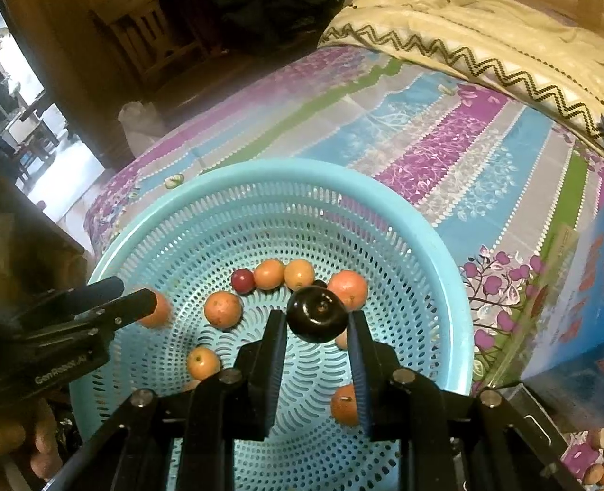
What's the distance from my viewpoint to the spot at (x=326, y=185)? Give it in meters.
Answer: 0.271
From where this photo was taken, how far away is the spot at (x=517, y=386)? Give it in meters.
Answer: 0.141
nearer the camera? the spot at (x=133, y=100) or the spot at (x=293, y=338)
Answer: spot at (x=293, y=338)
I want to know how far the spot at (x=242, y=251) is from the camera. Give it in meters.
Answer: 0.350
